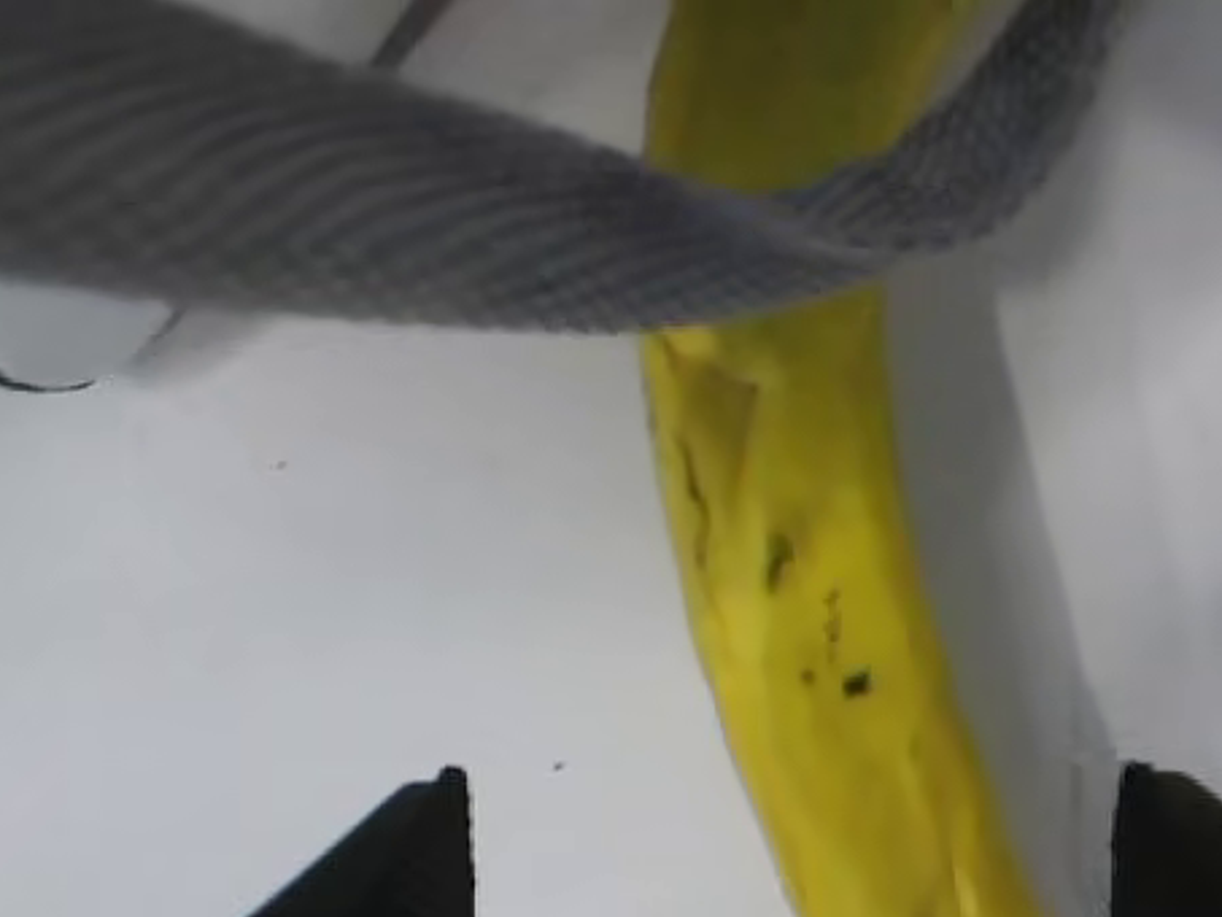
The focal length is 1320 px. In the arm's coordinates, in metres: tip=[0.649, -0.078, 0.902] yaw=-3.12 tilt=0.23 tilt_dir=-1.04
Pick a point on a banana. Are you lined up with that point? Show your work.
Banana: pixel (816, 610)
Where the gripper would land: (819, 698)
Error right in the picture ≈ -0.001 m
Error up in the picture ≈ 0.012 m
Picture right, in the arm's axes = (cos(yaw), sin(yaw)) = (cos(-3.12), sin(-3.12)) = (-1.000, -0.022)
Picture up, in the arm's axes = (-sin(yaw), cos(yaw)) = (0.022, -1.000)
Move = error right × picture right + error up × picture up = -0.001 × (-1.000, -0.022) + 0.012 × (0.022, -1.000) = (0.001, -0.012) m
New position = tip + move = (0.649, -0.078) + (0.001, -0.012) = (0.650, -0.090) m
Distance to move = √(0.001² + (-0.012)²) = 0.012 m
Lined up (within 0.02 m)? 0.012 < 0.02, so yes
